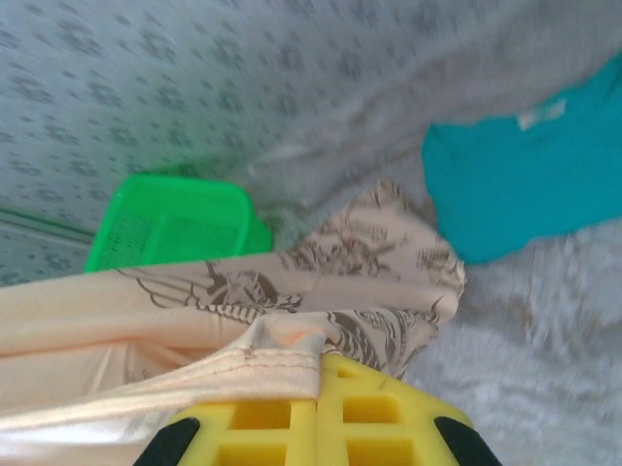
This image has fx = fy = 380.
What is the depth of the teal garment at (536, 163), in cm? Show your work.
True size ≈ 12.8 cm
Edge pixels: (520, 115), (561, 233)
Size in the image = √((561 − 520)² + (233 − 115)²) = 125 px
Distance = focal length × true size ÷ size in the image = 380 × 12.8 ÷ 125 = 38.9 cm
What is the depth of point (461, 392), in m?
0.381
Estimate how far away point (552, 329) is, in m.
0.353
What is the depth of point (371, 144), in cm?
52.9
